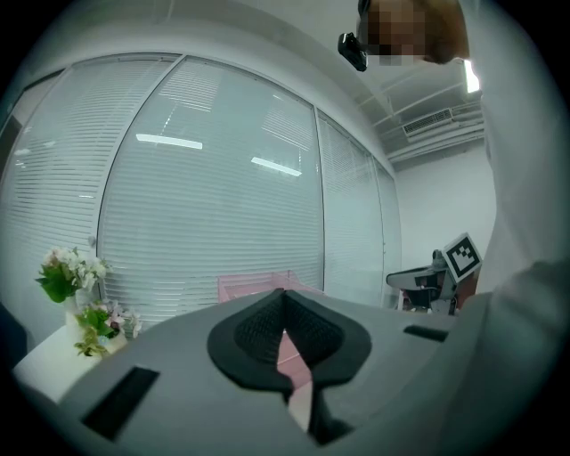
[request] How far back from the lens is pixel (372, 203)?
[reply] 1.343 metres
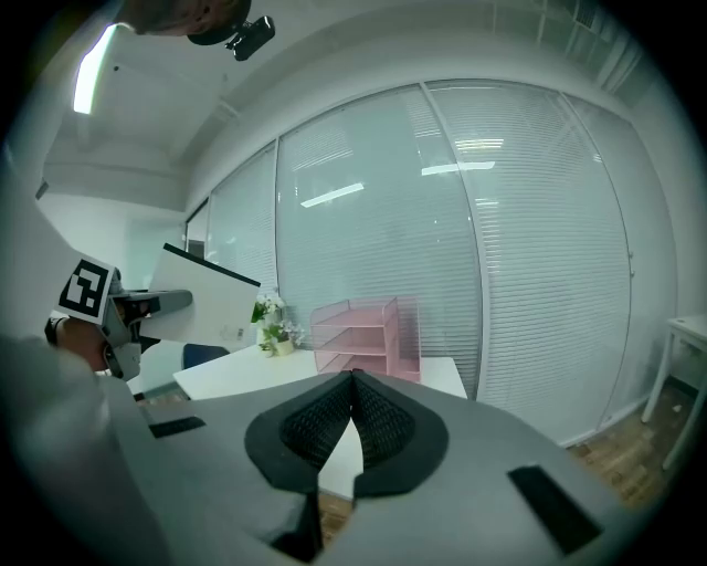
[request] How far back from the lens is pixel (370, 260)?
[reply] 0.779 metres
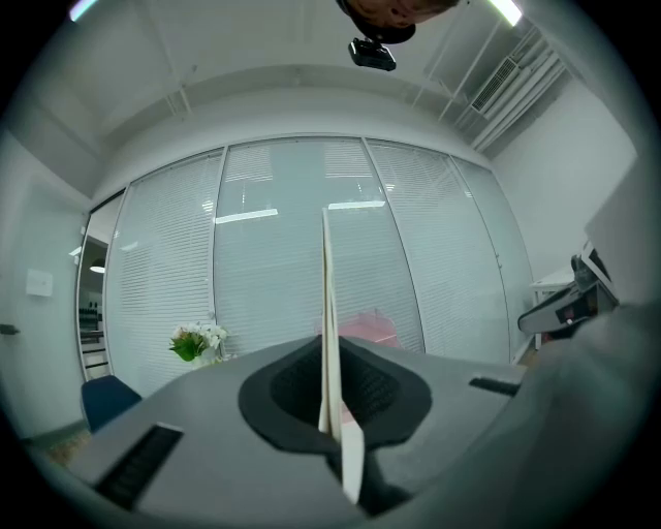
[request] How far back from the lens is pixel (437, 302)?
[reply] 0.845 metres
